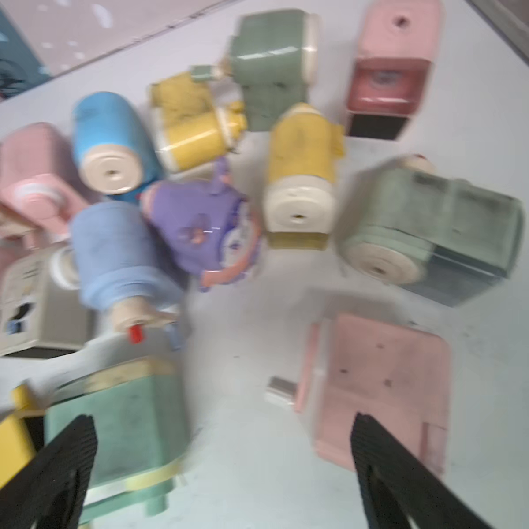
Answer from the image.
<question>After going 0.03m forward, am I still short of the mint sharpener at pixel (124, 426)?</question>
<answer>Yes.</answer>
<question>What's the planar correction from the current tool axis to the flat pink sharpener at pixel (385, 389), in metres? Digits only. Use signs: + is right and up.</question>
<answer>0.09, -0.04</answer>
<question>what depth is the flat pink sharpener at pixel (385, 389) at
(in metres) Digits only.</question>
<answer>0.16</answer>
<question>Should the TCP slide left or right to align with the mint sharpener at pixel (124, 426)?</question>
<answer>left</answer>
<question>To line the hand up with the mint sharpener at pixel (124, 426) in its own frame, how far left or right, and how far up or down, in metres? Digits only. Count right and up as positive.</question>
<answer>-0.06, -0.08</answer>
